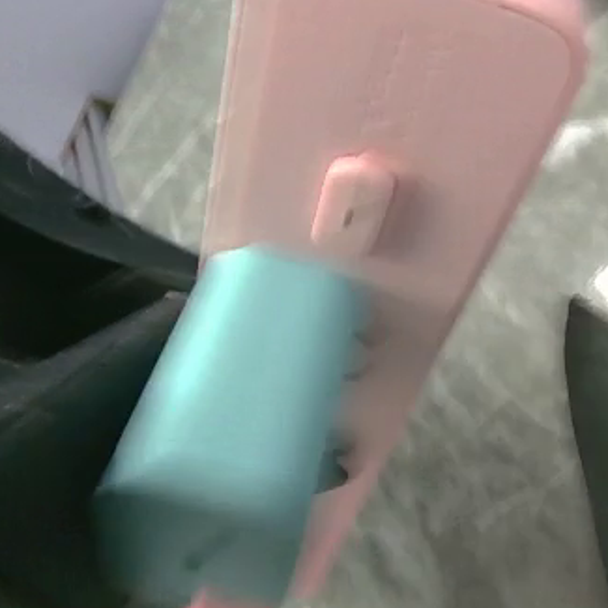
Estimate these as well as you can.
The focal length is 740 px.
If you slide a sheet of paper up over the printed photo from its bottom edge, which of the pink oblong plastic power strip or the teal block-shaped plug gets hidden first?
The teal block-shaped plug

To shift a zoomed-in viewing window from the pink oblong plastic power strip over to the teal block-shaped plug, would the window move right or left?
Left

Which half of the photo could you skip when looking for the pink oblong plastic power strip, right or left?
Left

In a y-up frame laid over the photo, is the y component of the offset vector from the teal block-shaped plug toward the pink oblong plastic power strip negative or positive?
Positive

